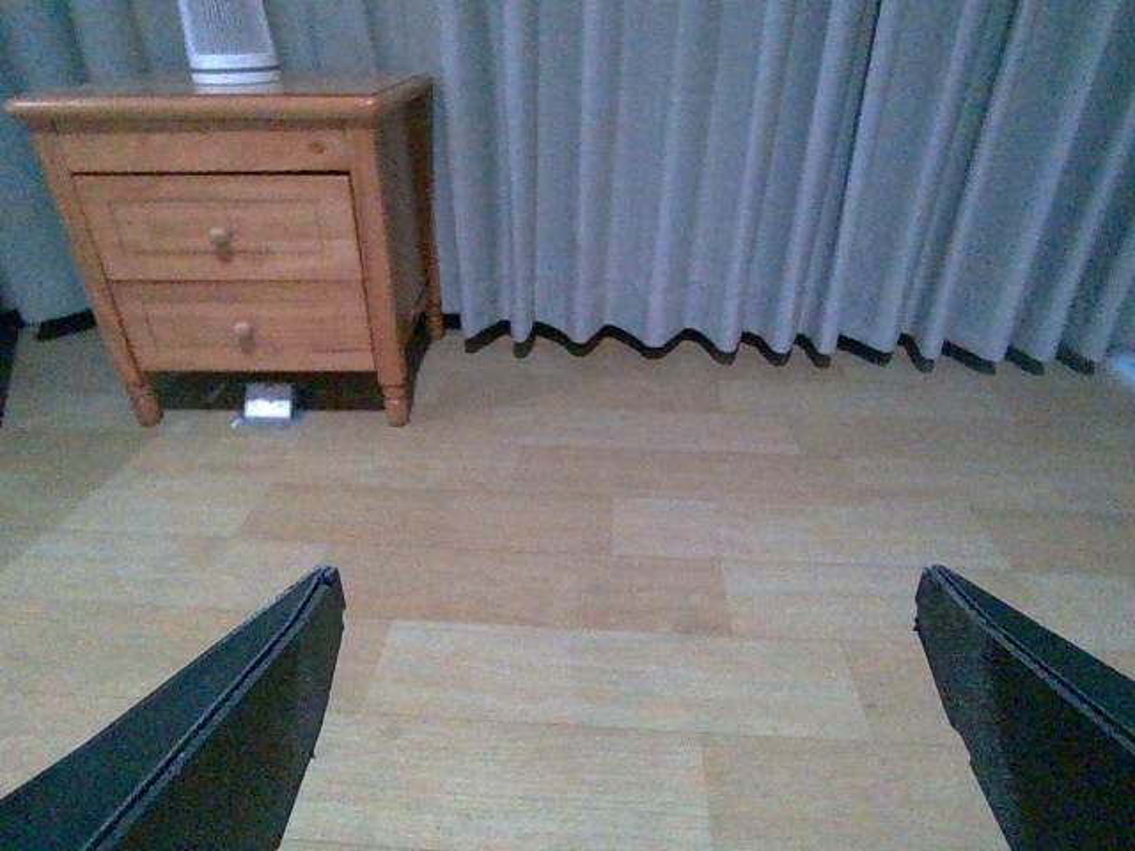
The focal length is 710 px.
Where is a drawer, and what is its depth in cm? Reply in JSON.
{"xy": [164, 226], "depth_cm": 95.8}
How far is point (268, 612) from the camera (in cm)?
8.8
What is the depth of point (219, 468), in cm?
108.4
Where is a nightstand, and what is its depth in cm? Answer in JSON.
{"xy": [250, 222], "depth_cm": 95.4}
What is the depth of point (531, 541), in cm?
94.9
